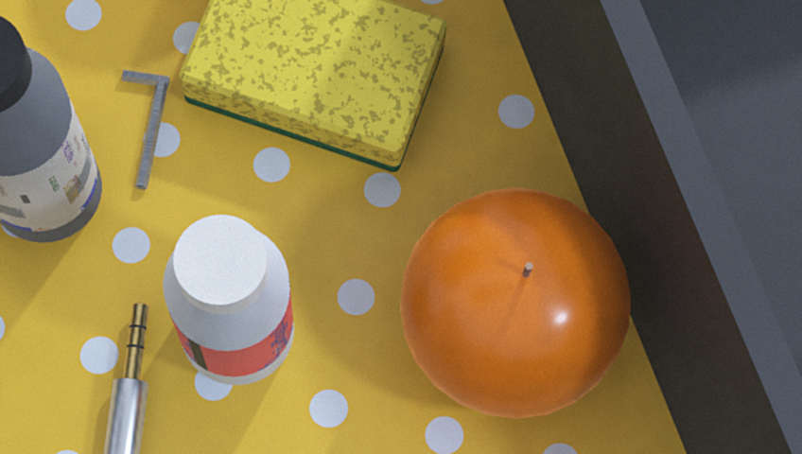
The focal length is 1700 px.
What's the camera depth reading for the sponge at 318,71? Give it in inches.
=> 25.2 in
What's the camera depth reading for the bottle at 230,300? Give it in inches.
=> 21.3 in
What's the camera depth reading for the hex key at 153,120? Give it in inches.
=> 25.8 in
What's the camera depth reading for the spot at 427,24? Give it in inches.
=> 25.5 in
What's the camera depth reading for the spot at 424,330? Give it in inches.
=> 22.9 in
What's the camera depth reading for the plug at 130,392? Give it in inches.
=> 24.2 in
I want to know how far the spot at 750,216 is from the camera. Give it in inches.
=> 25.7 in
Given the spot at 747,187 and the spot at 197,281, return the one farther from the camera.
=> the spot at 747,187
